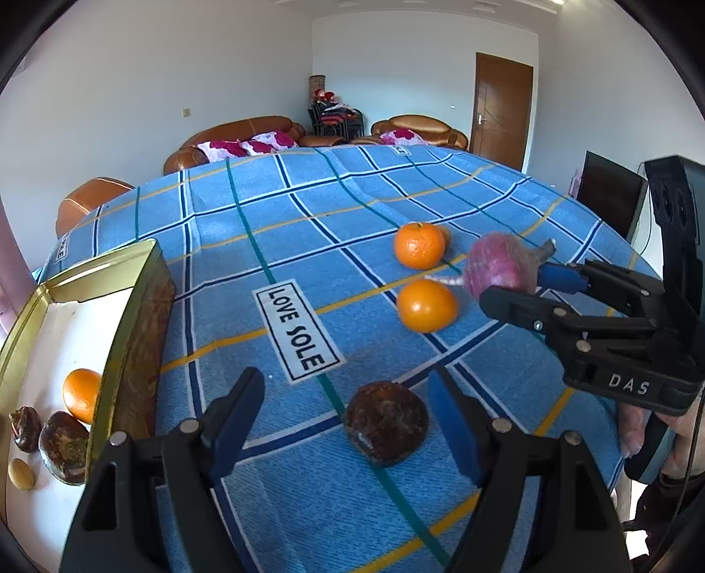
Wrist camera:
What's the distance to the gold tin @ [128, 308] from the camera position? 12.7 cm, roughly.
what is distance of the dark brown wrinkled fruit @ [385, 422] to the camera It's 10.6 cm away.
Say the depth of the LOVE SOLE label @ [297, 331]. The LOVE SOLE label @ [297, 331] sits about 18.1 cm away.
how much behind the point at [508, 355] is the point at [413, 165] 27.3 cm farther.
